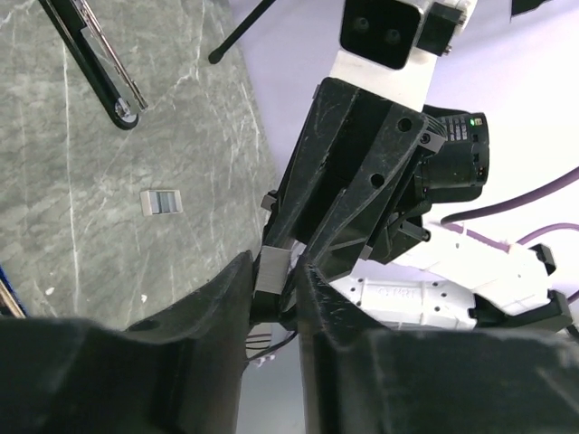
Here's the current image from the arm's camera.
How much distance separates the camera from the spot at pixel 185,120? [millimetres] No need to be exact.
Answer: 514
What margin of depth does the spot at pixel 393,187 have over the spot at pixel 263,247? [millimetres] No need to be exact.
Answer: 35
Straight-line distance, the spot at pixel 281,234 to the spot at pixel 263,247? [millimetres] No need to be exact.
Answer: 12
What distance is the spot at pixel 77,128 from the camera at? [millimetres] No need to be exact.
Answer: 359
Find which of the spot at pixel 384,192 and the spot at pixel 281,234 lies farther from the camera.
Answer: spot at pixel 384,192
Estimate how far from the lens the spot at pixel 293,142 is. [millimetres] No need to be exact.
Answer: 768
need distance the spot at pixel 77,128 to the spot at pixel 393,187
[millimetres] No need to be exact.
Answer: 329
